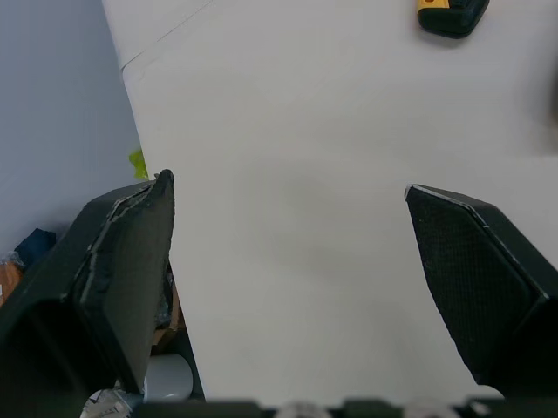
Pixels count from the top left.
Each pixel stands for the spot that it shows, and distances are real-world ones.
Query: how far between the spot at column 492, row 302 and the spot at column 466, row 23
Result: 196 millimeters
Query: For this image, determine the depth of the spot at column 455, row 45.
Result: 210 millimeters
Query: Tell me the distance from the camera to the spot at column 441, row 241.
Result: 82 millimeters
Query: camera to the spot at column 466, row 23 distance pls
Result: 198 millimeters
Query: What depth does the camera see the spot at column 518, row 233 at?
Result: 66 millimeters
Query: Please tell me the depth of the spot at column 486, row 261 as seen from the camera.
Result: 66 millimeters
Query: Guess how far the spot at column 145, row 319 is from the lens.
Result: 71 millimeters
